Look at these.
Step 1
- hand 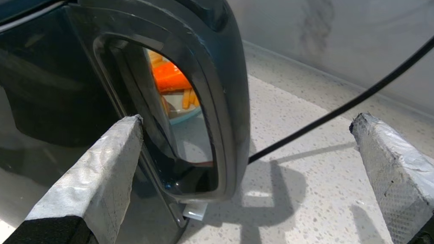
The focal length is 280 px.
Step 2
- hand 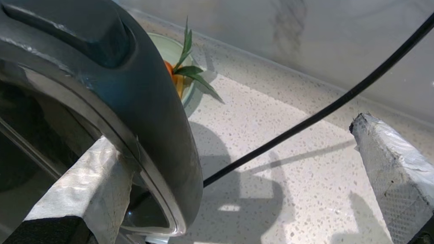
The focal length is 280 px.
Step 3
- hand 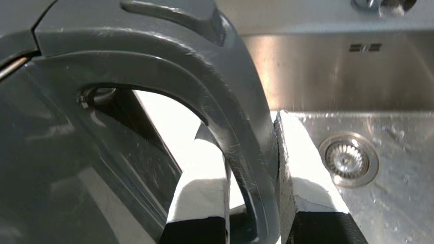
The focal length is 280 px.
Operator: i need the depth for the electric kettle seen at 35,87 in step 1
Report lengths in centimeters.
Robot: around 11.5 cm
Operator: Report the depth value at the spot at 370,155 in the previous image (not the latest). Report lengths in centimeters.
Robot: around 10.6 cm
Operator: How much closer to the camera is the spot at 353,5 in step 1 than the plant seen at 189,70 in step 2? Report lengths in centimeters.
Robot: 10.6 cm
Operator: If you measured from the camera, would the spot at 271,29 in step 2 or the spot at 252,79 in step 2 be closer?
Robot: the spot at 271,29 in step 2
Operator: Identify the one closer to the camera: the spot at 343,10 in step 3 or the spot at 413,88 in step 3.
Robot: the spot at 343,10 in step 3
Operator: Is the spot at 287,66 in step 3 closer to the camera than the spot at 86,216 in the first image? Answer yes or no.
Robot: no
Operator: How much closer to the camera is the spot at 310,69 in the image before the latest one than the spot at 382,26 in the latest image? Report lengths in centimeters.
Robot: 8.1 cm
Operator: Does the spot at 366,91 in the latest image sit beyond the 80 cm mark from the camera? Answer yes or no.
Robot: no
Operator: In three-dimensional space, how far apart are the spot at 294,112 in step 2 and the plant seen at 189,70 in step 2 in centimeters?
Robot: around 15.5 cm
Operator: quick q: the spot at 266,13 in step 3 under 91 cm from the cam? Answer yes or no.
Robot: yes
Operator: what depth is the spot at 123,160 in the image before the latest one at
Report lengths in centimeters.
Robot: around 10.2 cm
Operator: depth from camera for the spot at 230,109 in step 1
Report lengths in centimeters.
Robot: around 11.9 cm
